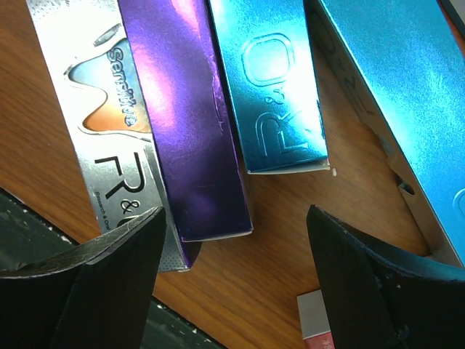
(1) Quick one: lateral offset from the jaws to the purple carton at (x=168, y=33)? Round it.
Solution: 3 centimetres to the left
(2) How far must you still advance to be level with the purple carton? Round it.
Solution: 5 centimetres
